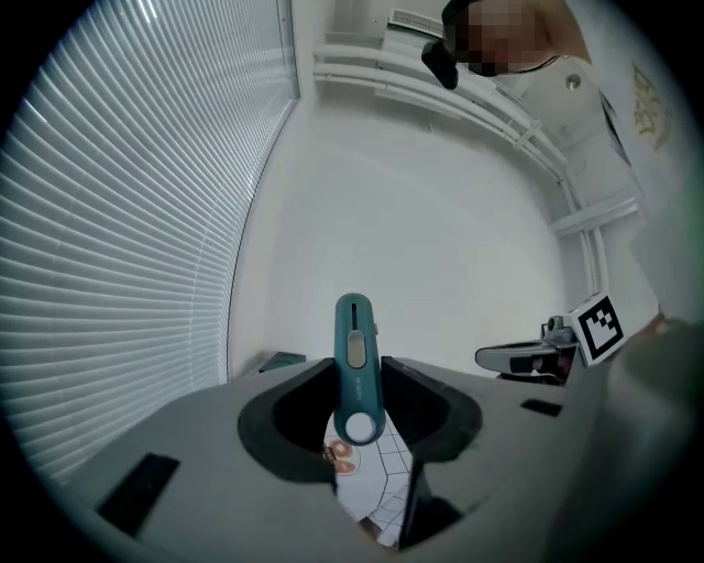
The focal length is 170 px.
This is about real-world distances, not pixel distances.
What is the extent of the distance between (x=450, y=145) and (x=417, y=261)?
1.250 meters

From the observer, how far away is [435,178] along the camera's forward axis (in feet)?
3.390

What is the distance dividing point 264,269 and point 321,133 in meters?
1.139

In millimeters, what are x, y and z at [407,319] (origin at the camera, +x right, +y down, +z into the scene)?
(294, 212, 862)

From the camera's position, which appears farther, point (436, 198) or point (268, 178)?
point (436, 198)

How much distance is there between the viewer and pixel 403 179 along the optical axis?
3.301 feet

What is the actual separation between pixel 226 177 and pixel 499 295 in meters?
1.598

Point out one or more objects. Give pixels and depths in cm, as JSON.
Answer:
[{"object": "teal utility knife", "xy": [359, 370], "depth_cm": 9.6}]

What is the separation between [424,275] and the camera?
90.7 centimetres

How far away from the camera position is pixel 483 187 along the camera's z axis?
42.32 inches

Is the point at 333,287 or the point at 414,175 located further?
the point at 414,175

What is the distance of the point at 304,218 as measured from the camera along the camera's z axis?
3.002 feet

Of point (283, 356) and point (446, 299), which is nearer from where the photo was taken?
point (283, 356)

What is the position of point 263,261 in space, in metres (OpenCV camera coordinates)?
(-0.460, -0.099, 0.788)

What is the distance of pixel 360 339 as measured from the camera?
10.7 cm

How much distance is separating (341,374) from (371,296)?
78.3 cm

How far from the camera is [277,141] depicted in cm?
68.5

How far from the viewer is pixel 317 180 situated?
3.151 ft
